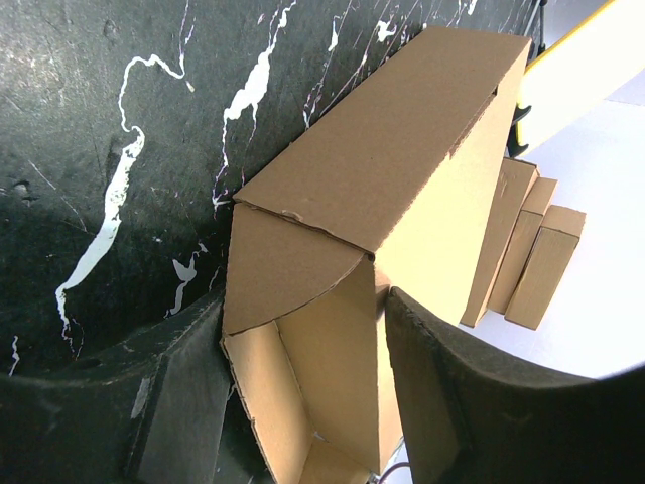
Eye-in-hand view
Compared with the spot now at the image centre, does the box @ 538,201 slip out of the picture earlier or later when the camera turns right? Answer in JSON. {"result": "later"}
Would the cardboard @ 556,242 survive a crop that discards the left half of the image? Answer in JSON. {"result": "yes"}
